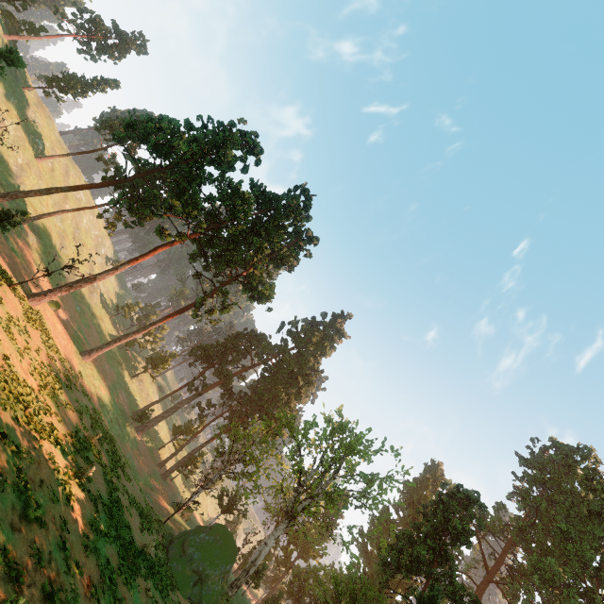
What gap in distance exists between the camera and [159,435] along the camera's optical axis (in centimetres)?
5597

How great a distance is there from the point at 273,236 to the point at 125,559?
1349 inches

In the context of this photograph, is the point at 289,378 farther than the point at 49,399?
Yes

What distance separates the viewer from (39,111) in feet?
197

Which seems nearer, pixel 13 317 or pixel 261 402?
pixel 13 317

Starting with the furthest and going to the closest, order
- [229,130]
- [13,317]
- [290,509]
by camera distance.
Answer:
[229,130] > [290,509] > [13,317]

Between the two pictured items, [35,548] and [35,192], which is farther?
[35,192]

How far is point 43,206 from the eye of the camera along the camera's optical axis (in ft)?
163

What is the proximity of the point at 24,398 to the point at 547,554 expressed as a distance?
197 ft

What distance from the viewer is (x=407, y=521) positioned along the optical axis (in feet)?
178

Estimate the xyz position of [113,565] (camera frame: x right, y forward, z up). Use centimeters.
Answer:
(-888, 1425, -1245)

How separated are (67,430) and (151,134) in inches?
1152

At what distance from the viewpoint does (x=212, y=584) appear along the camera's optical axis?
2553 centimetres

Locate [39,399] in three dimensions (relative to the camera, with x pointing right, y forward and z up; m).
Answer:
(-14.13, 16.23, -5.25)

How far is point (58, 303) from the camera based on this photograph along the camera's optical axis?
34656 millimetres

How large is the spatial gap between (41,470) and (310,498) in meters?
27.3

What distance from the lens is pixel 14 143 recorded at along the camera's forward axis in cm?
4625

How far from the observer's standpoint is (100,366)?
40.0 m

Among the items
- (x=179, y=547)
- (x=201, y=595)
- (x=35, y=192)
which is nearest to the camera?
(x=201, y=595)

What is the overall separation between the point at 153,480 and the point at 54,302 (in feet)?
80.9

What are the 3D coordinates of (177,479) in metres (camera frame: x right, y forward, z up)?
(-22.73, 55.31, -32.58)

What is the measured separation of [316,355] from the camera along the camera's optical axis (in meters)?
55.3

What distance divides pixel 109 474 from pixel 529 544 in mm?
54706
